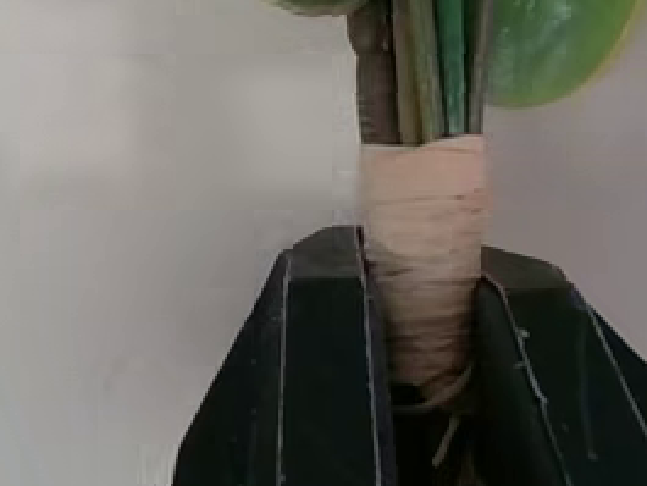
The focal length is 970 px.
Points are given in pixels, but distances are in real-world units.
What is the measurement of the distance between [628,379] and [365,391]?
0.020 metres

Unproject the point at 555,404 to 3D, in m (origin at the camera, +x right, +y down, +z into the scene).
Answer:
(0.016, 0.011, 0.070)

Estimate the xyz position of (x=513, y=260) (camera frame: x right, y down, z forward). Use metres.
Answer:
(0.018, 0.001, 0.090)

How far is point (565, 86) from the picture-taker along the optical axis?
0.099 metres

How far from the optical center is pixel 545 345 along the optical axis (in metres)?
0.075

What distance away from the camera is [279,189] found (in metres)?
0.126

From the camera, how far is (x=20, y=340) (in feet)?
0.406

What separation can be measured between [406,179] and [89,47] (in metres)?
0.060

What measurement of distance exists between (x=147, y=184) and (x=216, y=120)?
0.040 ft

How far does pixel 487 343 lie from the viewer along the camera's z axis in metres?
0.079

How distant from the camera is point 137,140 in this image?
0.416 ft

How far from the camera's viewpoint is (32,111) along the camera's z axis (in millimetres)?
127

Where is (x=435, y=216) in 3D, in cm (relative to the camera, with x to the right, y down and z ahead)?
(1.0, -0.2, 8.5)

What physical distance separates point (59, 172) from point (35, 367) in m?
0.025

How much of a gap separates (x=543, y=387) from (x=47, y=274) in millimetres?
75

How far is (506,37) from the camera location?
9.3 centimetres

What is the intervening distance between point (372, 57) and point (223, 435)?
0.039 m

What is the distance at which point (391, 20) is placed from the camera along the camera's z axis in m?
0.089
